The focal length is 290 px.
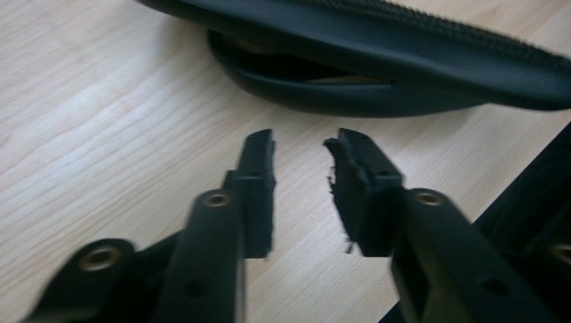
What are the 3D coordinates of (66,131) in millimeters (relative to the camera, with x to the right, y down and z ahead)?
(-147, -21, 195)

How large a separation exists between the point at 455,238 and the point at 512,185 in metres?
0.235

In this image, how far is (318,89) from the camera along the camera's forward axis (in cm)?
17.1

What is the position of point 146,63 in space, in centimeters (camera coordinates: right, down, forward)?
(-10.0, -7.0, 20.9)

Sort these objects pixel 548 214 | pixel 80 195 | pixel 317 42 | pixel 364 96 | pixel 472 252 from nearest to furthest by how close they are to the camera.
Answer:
pixel 472 252, pixel 317 42, pixel 364 96, pixel 80 195, pixel 548 214

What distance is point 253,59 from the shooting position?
179 mm

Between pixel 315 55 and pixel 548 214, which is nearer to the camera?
pixel 315 55

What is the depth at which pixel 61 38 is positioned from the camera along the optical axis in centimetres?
20.2

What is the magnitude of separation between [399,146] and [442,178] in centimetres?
4.4

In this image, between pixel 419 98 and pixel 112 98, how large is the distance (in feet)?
0.663

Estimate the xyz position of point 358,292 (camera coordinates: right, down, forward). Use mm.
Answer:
(53, 94, 210)

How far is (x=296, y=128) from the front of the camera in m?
0.219

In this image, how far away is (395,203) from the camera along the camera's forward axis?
8.4cm

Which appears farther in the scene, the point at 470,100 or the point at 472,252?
the point at 470,100

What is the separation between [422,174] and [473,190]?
0.047 m

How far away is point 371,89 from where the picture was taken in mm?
169

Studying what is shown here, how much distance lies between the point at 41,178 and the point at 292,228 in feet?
0.557

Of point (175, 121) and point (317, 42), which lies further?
point (175, 121)

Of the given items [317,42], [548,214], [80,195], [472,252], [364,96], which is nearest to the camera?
[472,252]

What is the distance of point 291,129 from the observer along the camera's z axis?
219mm

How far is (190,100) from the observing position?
211 millimetres

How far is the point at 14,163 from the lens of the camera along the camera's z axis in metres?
0.188

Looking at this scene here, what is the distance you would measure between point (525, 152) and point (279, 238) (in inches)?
8.75
